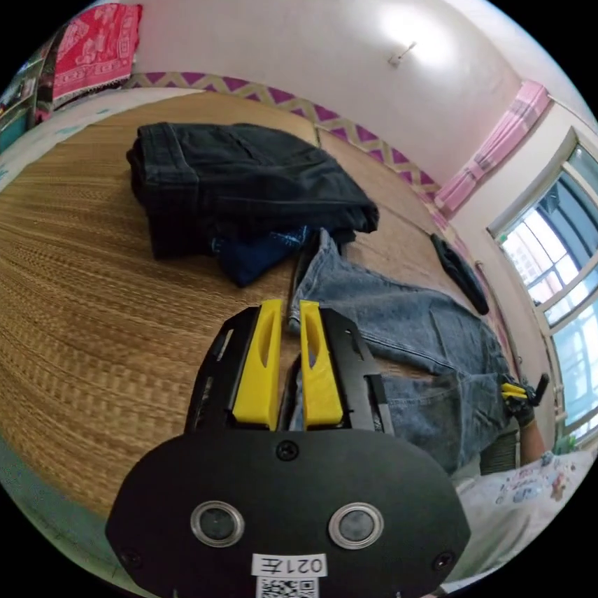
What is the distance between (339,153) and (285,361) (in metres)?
1.268

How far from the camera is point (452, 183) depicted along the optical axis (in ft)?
5.008

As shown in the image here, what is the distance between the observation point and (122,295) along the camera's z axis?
7.04 inches

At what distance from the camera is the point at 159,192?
139mm

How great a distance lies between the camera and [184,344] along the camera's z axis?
0.190 metres

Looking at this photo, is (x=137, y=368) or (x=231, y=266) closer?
(x=137, y=368)

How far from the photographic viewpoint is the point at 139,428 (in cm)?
12.5

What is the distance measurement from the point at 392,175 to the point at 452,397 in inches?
71.40

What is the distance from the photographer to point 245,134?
1.002ft

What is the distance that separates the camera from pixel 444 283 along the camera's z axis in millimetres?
648

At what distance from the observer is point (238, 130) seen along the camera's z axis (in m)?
0.305

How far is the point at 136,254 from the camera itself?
0.686ft

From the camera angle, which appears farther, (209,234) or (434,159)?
(434,159)

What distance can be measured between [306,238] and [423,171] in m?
2.411

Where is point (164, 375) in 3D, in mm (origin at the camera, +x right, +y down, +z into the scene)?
(-137, 79, 164)

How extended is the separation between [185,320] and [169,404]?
0.094 metres

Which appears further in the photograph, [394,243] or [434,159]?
[434,159]

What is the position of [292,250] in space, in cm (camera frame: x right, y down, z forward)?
(-1.0, -7.3, 29.1)

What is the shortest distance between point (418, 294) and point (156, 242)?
53.5 cm

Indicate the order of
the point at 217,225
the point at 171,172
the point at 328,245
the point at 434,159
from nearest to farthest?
the point at 171,172 < the point at 217,225 < the point at 328,245 < the point at 434,159

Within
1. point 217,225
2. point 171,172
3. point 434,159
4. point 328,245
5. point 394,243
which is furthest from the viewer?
point 434,159

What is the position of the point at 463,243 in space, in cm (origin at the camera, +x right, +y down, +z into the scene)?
(168.9, -57.1, 156.1)

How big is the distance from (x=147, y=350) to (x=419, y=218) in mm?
1326
